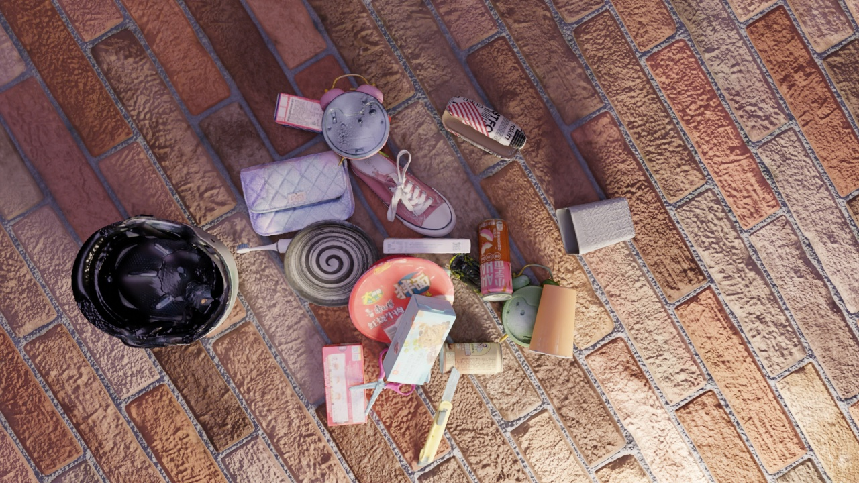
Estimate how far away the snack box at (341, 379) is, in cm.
117.4
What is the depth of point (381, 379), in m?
1.161
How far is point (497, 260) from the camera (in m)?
1.113
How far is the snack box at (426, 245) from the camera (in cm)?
114.3
